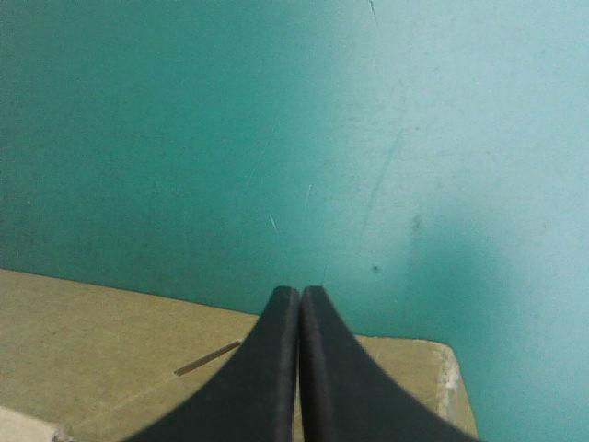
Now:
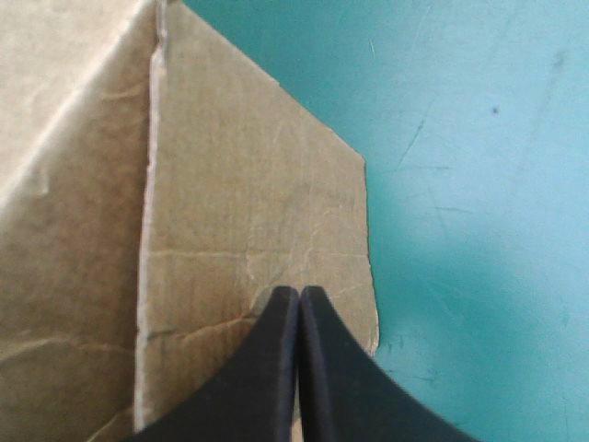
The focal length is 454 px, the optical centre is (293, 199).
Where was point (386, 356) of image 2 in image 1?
out of view
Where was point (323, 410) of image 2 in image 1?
on the gripper
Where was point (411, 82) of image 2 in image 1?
[308, 248]
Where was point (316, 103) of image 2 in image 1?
[236, 272]
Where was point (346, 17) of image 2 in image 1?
[247, 196]
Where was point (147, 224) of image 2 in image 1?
out of view
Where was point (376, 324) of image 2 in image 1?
out of view
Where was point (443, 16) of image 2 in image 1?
[322, 192]
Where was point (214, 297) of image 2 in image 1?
out of view
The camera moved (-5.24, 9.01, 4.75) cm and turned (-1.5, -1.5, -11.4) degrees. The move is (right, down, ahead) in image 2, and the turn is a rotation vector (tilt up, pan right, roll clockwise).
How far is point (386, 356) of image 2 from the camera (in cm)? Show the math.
In image 1: out of view, so can't triangulate
Depth by eye ≈ 23.8 cm
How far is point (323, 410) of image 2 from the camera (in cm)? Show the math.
In image 1: it moves with the camera, so can't triangulate
Depth by eye ≈ 6.7 cm
